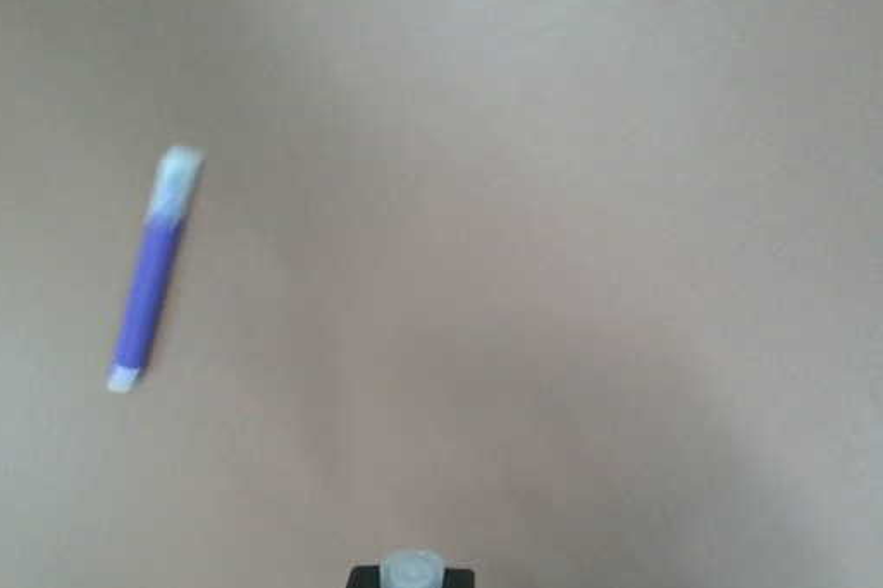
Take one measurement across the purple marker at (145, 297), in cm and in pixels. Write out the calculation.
Actual size ≈ 14.0 cm
Opposite edges: (122, 390), (183, 147)
Size in pixels = √((183 - 122)² + (390 - 147)²) = 251 px
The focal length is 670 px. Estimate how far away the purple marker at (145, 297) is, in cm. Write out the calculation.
Depth = focal length × actual size / size in pixels = 670 × 14.0 / 251 = 37.4 cm
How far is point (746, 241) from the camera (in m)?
0.290
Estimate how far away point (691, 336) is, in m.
0.305
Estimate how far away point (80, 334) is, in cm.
37.2
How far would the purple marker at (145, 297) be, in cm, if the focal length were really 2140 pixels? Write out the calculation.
Depth = focal length × actual size / size in pixels = 2140 × 14.0 / 251 = 119.4 cm
